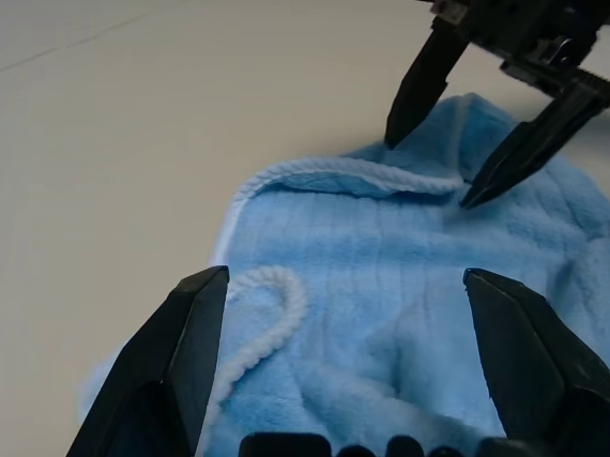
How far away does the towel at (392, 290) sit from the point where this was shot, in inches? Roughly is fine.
8

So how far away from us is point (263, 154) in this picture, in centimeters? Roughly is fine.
31

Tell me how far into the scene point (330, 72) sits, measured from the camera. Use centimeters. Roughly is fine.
42

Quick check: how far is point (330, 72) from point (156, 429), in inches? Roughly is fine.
16

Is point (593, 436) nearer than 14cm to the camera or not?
yes

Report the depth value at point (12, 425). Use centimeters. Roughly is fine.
16

